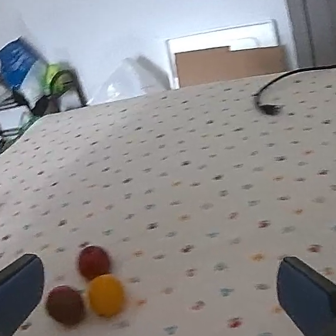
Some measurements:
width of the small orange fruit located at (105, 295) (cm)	2.8
